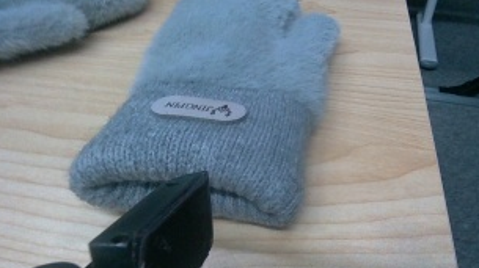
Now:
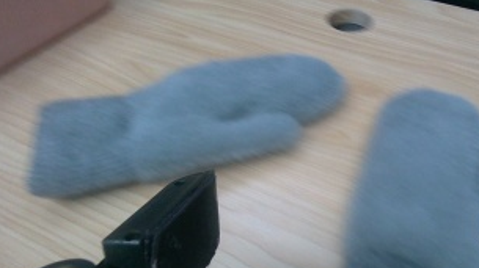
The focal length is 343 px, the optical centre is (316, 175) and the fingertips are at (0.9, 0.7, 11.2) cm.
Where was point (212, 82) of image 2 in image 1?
out of view
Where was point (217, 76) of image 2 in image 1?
out of view
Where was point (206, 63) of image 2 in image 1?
out of view
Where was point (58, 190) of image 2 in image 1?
out of view
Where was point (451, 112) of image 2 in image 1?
out of view
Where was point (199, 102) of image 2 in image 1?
out of view
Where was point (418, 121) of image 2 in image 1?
out of view
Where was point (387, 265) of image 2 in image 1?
[172, 85]
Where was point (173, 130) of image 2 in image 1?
out of view
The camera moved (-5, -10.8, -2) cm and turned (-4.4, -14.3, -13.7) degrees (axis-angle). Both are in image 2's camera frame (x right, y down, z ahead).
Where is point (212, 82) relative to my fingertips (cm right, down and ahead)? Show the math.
Same point in image 1: out of view, so can't triangulate
Estimated depth ≈ 25.3 cm
Right of the camera = (x - centre x) × depth / focal length = (212 - 316) × 25.3 / 343 = -7.7 cm
Down from the camera = (y - centre y) × depth / focal length = (82 - 175) × 25.3 / 343 = -6.9 cm
Offset = (right, down, depth) - fingertips = (-7.7, -6.9, 25.3) - (0.9, 0.7, 11.2) = (-8.6, -7.6, 14.1) cm
Between the fingers? no
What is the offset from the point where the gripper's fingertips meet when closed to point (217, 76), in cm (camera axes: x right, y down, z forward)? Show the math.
Same point in image 1: out of view, so can't triangulate
Estimated depth ≈ 25.8 cm
Right of the camera = (x - centre x) × depth / focal length = (217 - 316) × 25.8 / 343 = -7.4 cm
Down from the camera = (y - centre y) × depth / focal length = (76 - 175) × 25.8 / 343 = -7.4 cm
Offset = (right, down, depth) - fingertips = (-7.4, -7.4, 25.8) - (0.9, 0.7, 11.2) = (-8.3, -8.1, 14.6) cm
Between the fingers? no
